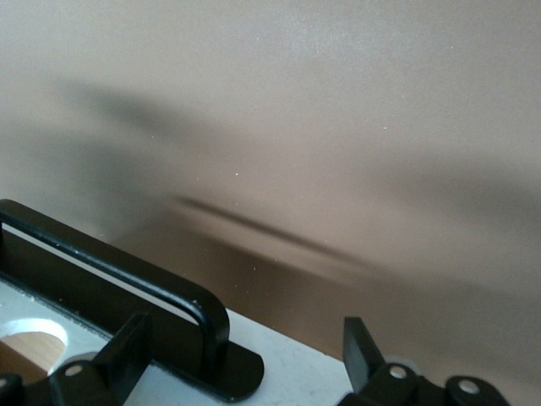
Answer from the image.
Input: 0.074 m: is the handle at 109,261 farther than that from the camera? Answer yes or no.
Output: Yes.
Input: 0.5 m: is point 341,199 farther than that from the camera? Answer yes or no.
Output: No.
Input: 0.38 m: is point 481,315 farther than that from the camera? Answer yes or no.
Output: No.
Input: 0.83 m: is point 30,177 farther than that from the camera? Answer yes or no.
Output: No.
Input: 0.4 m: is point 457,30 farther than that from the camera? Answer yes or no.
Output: No.
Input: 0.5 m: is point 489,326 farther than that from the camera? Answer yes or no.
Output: No.
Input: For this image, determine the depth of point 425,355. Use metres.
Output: 0.268 m.
